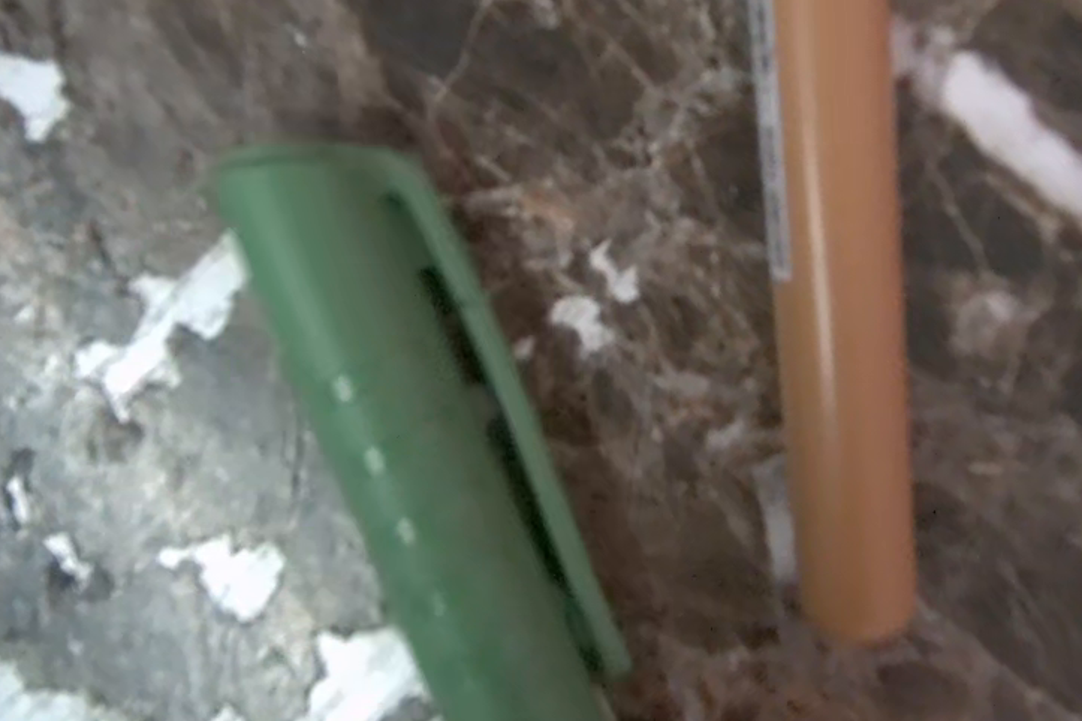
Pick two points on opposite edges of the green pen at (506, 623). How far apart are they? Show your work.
Real size ≈ 1.7 cm
Edge pixels: (416, 661), (597, 585)
Size in the image = √((597 - 416)² + (661 - 585)²) = 196 px
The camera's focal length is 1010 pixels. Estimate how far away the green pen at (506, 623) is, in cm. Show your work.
Distance = focal length × real size / size in the image = 1010 × 1.7 / 196 = 8.8 cm
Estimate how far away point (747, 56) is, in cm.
9.0
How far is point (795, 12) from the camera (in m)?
0.079
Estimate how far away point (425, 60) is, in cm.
9.1
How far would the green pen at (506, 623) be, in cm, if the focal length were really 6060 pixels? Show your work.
Distance = focal length × real size / size in the image = 6060 × 1.7 / 196 = 52.6 cm
